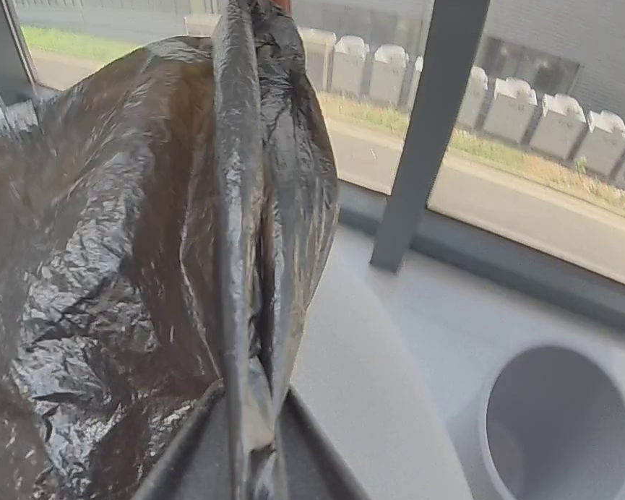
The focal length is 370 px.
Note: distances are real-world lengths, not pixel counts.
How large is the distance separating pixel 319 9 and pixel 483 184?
476 mm

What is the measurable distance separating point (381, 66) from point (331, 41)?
0.11 metres

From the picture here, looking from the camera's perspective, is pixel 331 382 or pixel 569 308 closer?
pixel 331 382

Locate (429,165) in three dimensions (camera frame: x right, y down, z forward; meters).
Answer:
(0.186, -0.128, 0.579)

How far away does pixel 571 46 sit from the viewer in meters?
0.51

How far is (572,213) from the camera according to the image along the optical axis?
70.9 cm

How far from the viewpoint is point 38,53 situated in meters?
1.01

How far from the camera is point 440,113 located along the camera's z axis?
51.0 cm

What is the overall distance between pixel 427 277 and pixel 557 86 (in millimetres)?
443

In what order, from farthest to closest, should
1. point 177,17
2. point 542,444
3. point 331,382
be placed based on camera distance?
point 177,17
point 542,444
point 331,382

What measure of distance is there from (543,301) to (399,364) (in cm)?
70.5

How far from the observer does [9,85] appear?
103.5 centimetres

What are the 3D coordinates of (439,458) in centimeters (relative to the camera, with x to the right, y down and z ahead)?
(7.3, 11.6, 19.9)

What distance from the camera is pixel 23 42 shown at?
993 mm

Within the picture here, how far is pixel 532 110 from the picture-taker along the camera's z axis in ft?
2.00

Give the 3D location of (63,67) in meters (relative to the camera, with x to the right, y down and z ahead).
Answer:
(-0.855, -0.622, 1.015)

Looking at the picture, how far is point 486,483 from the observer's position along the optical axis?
0.36 metres

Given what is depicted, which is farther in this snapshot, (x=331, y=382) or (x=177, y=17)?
(x=177, y=17)

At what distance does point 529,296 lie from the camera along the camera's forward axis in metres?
0.78

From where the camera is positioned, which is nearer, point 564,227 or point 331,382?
point 331,382

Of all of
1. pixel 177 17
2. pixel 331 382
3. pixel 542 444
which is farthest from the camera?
pixel 177 17

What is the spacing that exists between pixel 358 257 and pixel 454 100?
408mm

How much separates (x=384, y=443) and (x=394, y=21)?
24.74 inches
